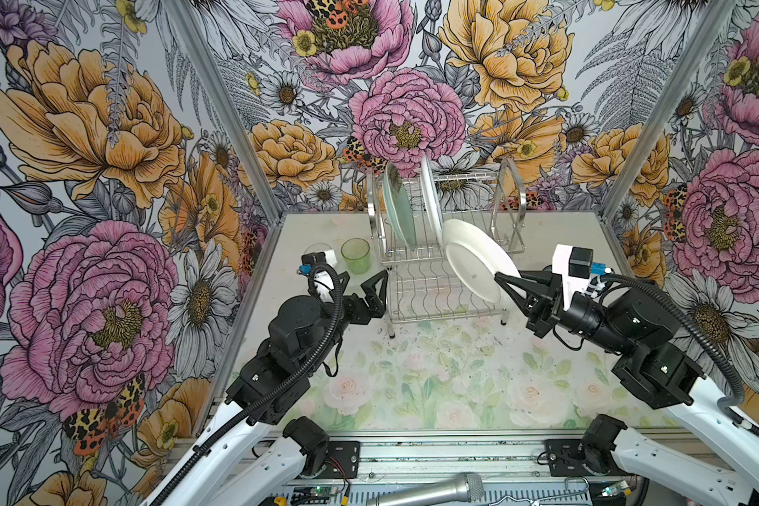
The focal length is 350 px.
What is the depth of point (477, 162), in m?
1.113
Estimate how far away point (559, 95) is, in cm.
95.7
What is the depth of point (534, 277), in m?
0.519
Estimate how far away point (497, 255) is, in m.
0.525
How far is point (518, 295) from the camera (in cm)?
54.2
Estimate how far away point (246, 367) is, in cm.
48.7
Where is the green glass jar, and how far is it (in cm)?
(356, 251), 105.6 cm
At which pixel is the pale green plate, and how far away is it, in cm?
(398, 206), 84.6 cm
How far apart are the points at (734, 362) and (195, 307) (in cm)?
124.8
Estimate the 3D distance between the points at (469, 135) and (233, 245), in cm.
77.3
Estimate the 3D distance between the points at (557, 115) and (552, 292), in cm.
69.7
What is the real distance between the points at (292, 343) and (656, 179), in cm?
106.6
